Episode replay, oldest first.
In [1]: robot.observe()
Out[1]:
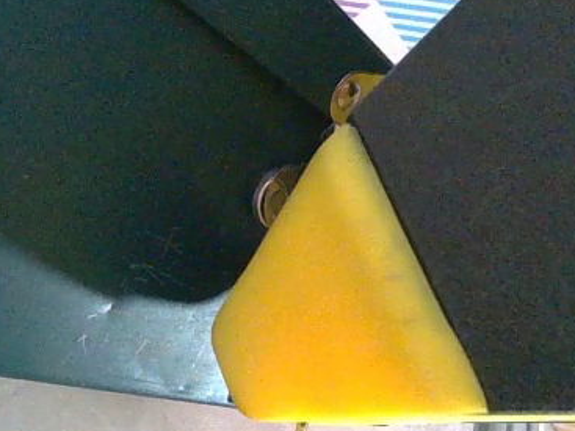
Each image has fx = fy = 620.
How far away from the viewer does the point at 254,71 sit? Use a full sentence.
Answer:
Looking through the camera, the point at 254,71 is about 9.8 cm away.
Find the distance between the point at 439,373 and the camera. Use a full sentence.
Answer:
The depth of the point at 439,373 is 6.2 cm.
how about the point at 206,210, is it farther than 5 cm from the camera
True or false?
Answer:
True.
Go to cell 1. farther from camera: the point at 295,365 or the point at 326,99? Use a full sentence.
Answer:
Between the point at 295,365 and the point at 326,99, the greater distance from the camera belongs to the point at 326,99.
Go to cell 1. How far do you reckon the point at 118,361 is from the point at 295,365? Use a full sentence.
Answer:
The distance of the point at 118,361 from the point at 295,365 is about 4.1 cm.
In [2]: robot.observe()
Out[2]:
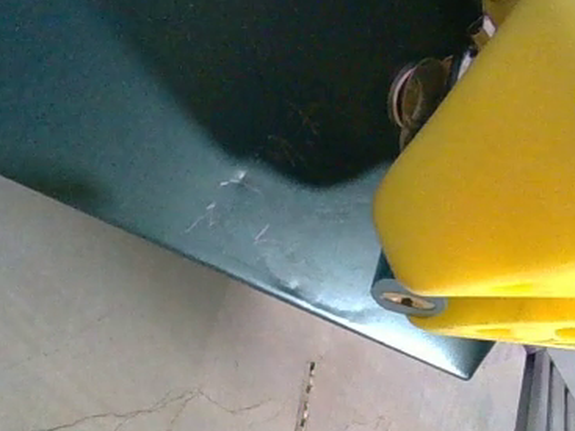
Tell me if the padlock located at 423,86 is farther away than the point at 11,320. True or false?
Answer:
False.
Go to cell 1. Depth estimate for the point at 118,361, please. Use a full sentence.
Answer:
The point at 118,361 appears at a camera distance of 10.3 cm.
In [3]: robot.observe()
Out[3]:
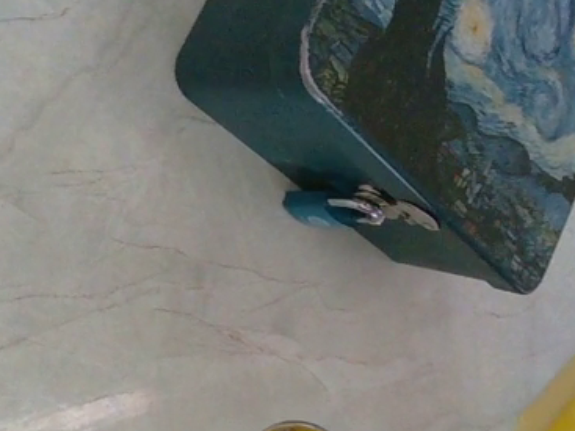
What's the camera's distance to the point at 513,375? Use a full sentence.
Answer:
From where the picture was taken, the point at 513,375 is about 42.7 cm away.
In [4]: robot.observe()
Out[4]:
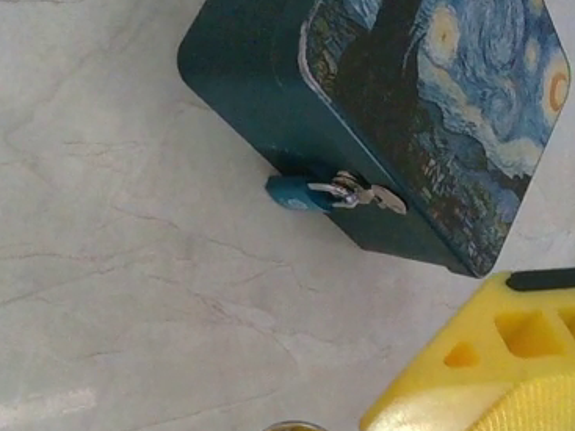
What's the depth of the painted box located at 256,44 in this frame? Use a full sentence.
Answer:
Relative to the camera, the painted box located at 256,44 sits at a depth of 21.8 cm.
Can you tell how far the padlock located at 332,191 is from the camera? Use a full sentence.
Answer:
The camera sees the padlock located at 332,191 at a depth of 27.9 cm.
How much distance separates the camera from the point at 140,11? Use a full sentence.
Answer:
The photo places the point at 140,11 at a depth of 24.2 cm.
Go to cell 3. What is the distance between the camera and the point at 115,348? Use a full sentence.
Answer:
The distance from the camera to the point at 115,348 is 22.6 cm.
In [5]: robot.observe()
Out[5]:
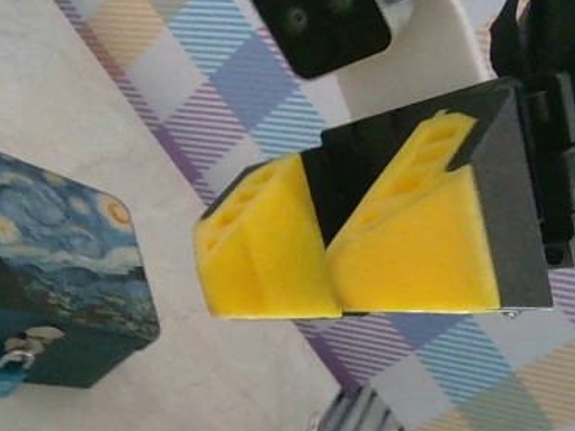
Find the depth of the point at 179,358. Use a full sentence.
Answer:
From the viewpoint of this photo, the point at 179,358 is 53.4 cm away.
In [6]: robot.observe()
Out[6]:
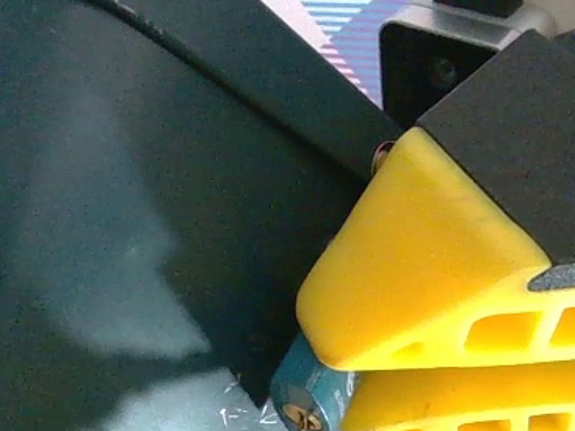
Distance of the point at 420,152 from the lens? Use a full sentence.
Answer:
In this image, the depth of the point at 420,152 is roughly 9.8 cm.
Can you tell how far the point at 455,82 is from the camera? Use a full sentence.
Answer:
The distance between the camera and the point at 455,82 comes out to 16.9 cm.
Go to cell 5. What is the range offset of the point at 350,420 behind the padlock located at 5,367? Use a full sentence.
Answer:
Behind the padlock located at 5,367, at a greater camera distance, sits the point at 350,420, by 34.3 cm.
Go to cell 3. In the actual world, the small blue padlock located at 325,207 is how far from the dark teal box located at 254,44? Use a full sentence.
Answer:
Measured in 3D, the distance from the small blue padlock located at 325,207 to the dark teal box located at 254,44 is 8.3 cm.
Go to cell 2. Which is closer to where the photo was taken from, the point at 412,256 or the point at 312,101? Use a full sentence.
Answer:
Of the point at 412,256 and the point at 312,101, nearest the camera position is the point at 412,256.
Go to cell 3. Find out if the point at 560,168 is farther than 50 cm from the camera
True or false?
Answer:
False.
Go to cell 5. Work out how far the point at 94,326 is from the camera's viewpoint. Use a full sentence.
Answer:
The point at 94,326 sits 37.0 cm from the camera.
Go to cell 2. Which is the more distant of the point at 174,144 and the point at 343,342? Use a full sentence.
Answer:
Seen from the camera, of the point at 174,144 and the point at 343,342 the further one is the point at 343,342.
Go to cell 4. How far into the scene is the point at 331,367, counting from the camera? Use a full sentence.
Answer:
The point at 331,367 is at a depth of 35.1 cm.
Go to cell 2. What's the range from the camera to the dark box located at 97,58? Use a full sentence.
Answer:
By my estimate, the dark box located at 97,58 is 8.1 cm from the camera.
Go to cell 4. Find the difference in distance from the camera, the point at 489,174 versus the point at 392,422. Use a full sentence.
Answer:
From the viewpoint, the point at 489,174 is farther than the point at 392,422 by approximately 19.9 cm.
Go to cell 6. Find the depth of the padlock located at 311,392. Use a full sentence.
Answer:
Looking through the camera, the padlock located at 311,392 is about 9.7 cm away.
